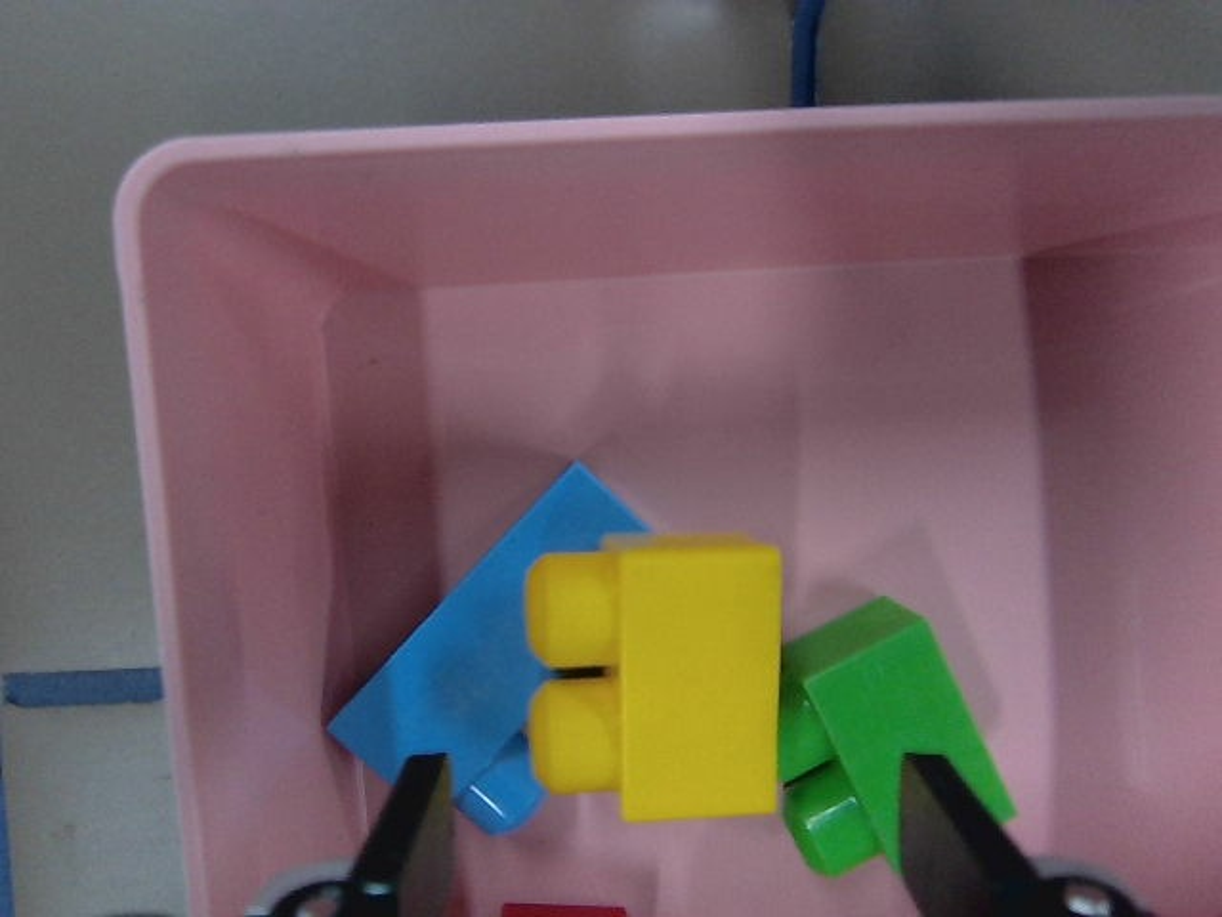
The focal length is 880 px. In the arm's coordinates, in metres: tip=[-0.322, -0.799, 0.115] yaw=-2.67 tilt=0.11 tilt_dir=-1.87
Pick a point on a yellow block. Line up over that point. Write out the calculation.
Yellow block: at (673, 730)
Spot straight below the gripper: (669, 741)
Gap right in the image ≈ 0.001 m
Gap up in the image ≈ 0.002 m
Image right, in the arm's axes = (cos(yaw), sin(yaw)) = (cos(-2.67), sin(-2.67)) = (-0.891, -0.454)
Image up, in the arm's axes = (-sin(yaw), cos(yaw)) = (0.454, -0.891)
Move = gap right × image right + gap up × image up = 0.001 × (-0.891, -0.454) + 0.002 × (0.454, -0.891) = (0.000, -0.002) m
New position = tip + move = (-0.322, -0.799) + (0.000, -0.002) = (-0.322, -0.801) m
Distance to move = √(0.000² + (-0.002)²) = 0.002 m
Lined up already (within 0.02 m)? 0.002 < 0.02, so yes
